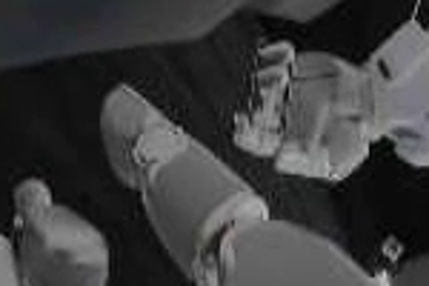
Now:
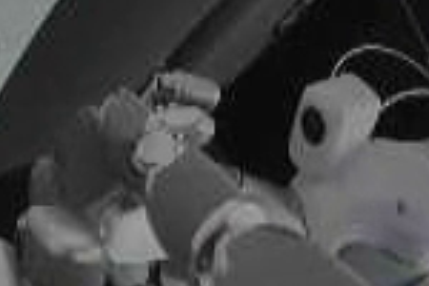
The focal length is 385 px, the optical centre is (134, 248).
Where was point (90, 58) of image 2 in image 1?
out of view
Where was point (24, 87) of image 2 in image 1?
out of view
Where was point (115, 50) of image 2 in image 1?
out of view
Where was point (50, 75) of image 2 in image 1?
out of view
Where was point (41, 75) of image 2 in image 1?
out of view
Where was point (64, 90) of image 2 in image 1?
out of view
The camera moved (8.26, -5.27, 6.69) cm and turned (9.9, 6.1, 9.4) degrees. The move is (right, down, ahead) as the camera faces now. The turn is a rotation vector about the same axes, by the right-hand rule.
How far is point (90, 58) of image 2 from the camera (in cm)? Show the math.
In image 1: out of view, so can't triangulate
Depth ~ 43.1 cm
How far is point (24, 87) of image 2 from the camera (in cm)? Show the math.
In image 1: out of view, so can't triangulate
Depth ~ 35.9 cm
